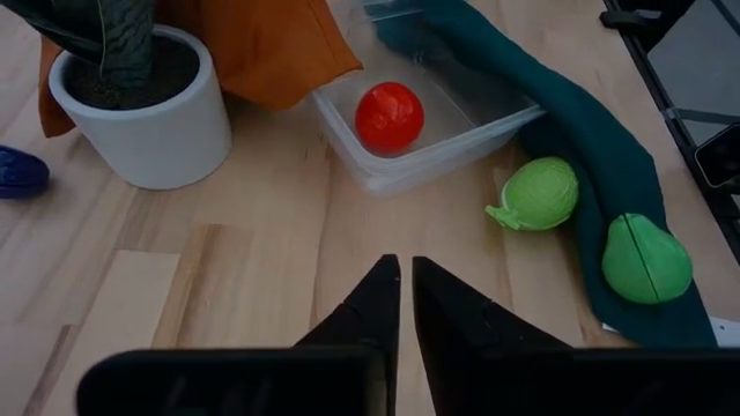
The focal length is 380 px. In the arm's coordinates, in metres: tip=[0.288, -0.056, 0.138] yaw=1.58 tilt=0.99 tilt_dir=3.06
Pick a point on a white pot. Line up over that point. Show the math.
White pot: pixel (163, 142)
Where the gripper would land: (359, 383)
Gap right in the picture ≈ -0.137 m
Gap up in the picture ≈ 0.131 m
Picture right, in the arm's axes = (cos(yaw), sin(yaw)) = (cos(1.58), sin(1.58)) = (-0.009, 1.000)
Picture up, in the arm's axes = (-sin(yaw), cos(yaw)) = (-1.000, -0.009)
Move = gap right × picture right + gap up × picture up = -0.137 × (-0.009, 1.000) + 0.131 × (-1.000, -0.009) = (-0.130, -0.138) m
Goal = tip + move = (0.288, -0.056) + (-0.130, -0.138) = (0.158, -0.194) m
Distance to move = √((-0.130)² + (-0.138)²) = 0.190 m
Already lined up (within 0.02 m)? 0.190 ≥ 0.02, so no
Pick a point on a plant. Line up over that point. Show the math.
Plant: pixel (98, 28)
Where the gripper would land: (359, 383)
Gap right in the picture ≈ -0.150 m
Gap up in the picture ≈ 0.139 m
Picture right, in the arm's axes = (cos(yaw), sin(yaw)) = (cos(1.58), sin(1.58)) = (-0.009, 1.000)
Picture up, in the arm's axes = (-sin(yaw), cos(yaw)) = (-1.000, -0.009)
Move = gap right × picture right + gap up × picture up = -0.150 × (-0.009, 1.000) + 0.139 × (-1.000, -0.009) = (-0.138, -0.151) m
Goal = tip + move = (0.288, -0.056) + (-0.138, -0.151) = (0.150, -0.207) m
Distance to move = √((-0.138)² + (-0.151)²) = 0.205 m
Already lined up (within 0.02 m)? 0.205 ≥ 0.02, so no
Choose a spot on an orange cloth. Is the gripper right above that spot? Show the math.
Orange cloth: pixel (281, 52)
Where the gripper would land: (359, 383)
Gap right in the picture ≈ -0.066 m
Gap up in the picture ≈ 0.190 m
Picture right, in the arm's axes = (cos(yaw), sin(yaw)) = (cos(1.58), sin(1.58)) = (-0.009, 1.000)
Picture up, in the arm's axes = (-sin(yaw), cos(yaw)) = (-1.000, -0.009)
Move = gap right × picture right + gap up × picture up = -0.066 × (-0.009, 1.000) + 0.190 × (-1.000, -0.009) = (-0.189, -0.068) m
Goal = tip + move = (0.288, -0.056) + (-0.189, -0.068) = (0.099, -0.124) m
Distance to move = √((-0.189)² + (-0.068)²) = 0.201 m
Lined up (within 0.02 m)? 0.201 ≥ 0.02, so no
